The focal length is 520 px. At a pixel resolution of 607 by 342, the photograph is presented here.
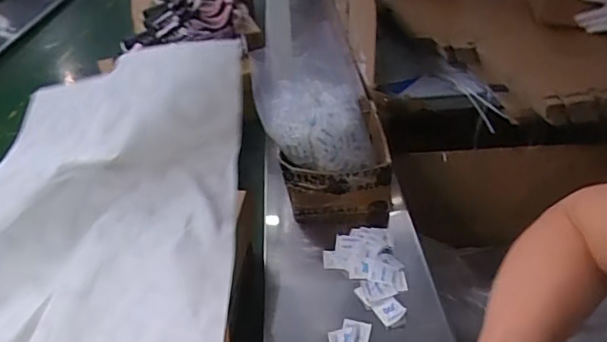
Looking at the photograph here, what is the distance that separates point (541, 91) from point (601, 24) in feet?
0.870

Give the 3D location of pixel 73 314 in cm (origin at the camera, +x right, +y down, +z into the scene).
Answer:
(-20.5, 12.8, 46.2)

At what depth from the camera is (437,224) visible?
4.153 ft

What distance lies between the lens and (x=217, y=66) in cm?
48.6

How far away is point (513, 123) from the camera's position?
111.2cm

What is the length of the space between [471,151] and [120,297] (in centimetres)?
93.5

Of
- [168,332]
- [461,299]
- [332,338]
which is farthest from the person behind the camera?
[461,299]

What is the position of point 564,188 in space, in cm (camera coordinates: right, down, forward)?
(62.9, 4.3, 124.9)

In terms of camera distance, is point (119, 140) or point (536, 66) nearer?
point (119, 140)

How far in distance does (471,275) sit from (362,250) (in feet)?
1.316

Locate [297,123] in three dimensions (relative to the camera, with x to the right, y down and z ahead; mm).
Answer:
(-9, -71, 766)

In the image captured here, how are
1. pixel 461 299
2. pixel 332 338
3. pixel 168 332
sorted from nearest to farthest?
pixel 168 332
pixel 332 338
pixel 461 299

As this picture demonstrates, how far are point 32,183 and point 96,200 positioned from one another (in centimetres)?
6.9

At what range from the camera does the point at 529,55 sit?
1218 millimetres

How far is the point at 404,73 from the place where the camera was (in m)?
1.233

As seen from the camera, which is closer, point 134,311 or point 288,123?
point 134,311

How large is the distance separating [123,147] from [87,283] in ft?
0.421

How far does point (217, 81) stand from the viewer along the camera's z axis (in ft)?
1.600

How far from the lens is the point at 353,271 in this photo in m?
0.715

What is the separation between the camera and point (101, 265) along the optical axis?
18.83 inches

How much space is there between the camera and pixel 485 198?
4.088 feet

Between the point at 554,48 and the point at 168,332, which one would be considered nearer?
the point at 168,332

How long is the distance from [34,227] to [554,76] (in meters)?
1.105
